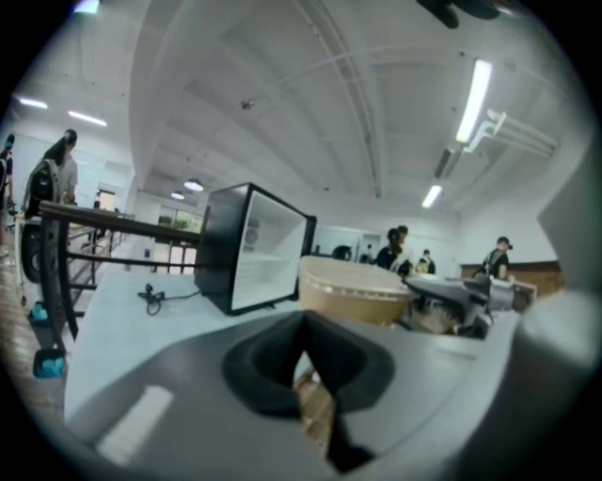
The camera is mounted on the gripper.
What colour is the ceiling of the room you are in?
The ceiling is white.

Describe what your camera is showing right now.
A fisheye view over a pale table holding an open black box with a white interior and a tan rounded container, with several people in a large bright room behind it.

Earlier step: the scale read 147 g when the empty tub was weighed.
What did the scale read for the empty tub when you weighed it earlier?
147 g

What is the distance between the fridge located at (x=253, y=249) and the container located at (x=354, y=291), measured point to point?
24.7 inches.

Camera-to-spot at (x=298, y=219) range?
28.2 inches.

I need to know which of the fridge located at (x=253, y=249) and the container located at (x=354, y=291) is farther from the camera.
The fridge.

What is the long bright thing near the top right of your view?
A ceiling light

